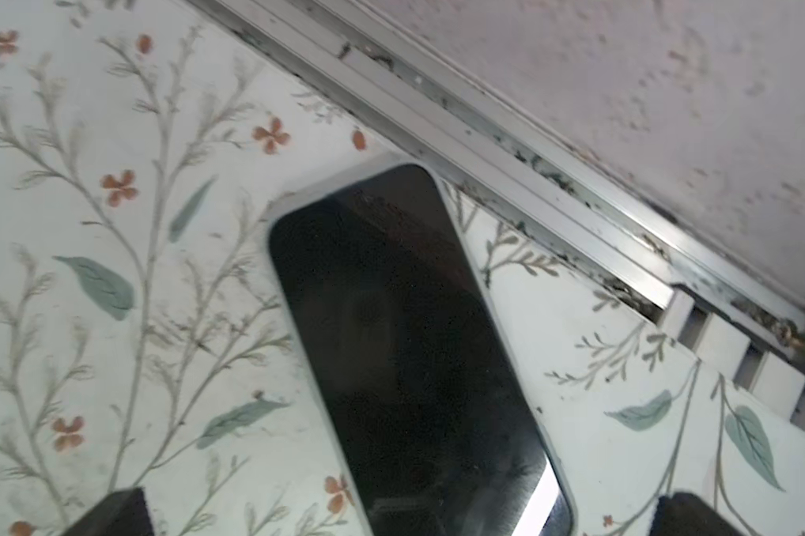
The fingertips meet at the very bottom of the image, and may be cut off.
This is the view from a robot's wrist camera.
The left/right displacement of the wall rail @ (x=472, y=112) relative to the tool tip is 0.038 m right.
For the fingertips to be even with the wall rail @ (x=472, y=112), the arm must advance 0.212 m.
